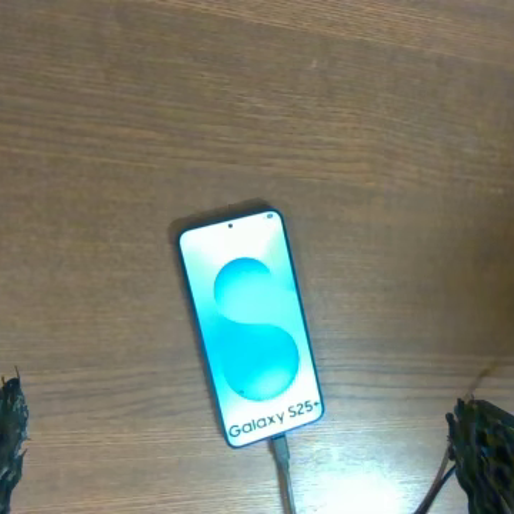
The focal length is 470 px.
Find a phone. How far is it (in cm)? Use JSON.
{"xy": [236, 254], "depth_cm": 31.5}
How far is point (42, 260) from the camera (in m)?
0.294
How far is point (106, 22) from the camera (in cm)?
29.8
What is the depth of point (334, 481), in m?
0.355
